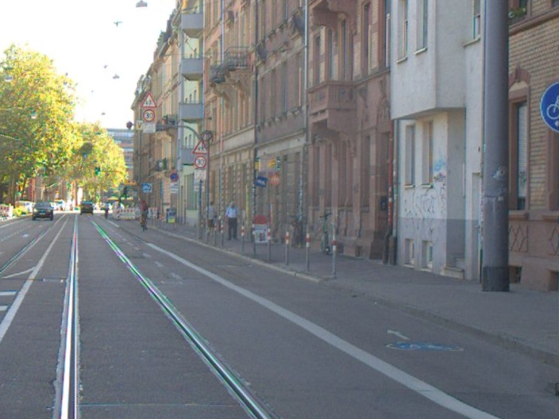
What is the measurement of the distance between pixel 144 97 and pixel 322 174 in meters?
16.8

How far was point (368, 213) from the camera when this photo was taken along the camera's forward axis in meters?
36.8

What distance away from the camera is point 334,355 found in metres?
13.4

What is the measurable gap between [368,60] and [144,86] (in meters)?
22.4

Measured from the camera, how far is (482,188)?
26.9 metres

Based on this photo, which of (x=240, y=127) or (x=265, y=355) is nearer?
(x=265, y=355)

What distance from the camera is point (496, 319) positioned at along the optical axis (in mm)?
16828

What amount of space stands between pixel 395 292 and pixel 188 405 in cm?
1247

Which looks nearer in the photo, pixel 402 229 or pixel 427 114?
pixel 427 114

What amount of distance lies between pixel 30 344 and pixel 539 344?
18.6 ft

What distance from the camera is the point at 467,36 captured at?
27.4 metres

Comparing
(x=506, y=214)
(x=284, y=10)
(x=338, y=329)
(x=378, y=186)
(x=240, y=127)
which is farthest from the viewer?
(x=240, y=127)

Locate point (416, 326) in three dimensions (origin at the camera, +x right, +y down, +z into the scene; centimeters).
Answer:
(174, 144, 1678)

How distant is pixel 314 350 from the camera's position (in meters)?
13.7

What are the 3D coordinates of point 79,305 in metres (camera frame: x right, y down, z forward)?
(-2.91, 1.35, 18.55)

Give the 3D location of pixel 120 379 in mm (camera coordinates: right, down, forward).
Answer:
(-1351, 1382, 10859)

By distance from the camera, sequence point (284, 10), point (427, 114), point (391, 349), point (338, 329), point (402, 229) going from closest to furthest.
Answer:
1. point (391, 349)
2. point (338, 329)
3. point (427, 114)
4. point (402, 229)
5. point (284, 10)

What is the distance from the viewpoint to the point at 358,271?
28.6 metres

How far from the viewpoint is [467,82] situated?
89.9ft

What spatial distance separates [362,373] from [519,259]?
1270 centimetres

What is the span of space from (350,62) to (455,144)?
36.6 ft

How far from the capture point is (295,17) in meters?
47.5

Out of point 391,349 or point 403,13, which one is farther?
point 403,13
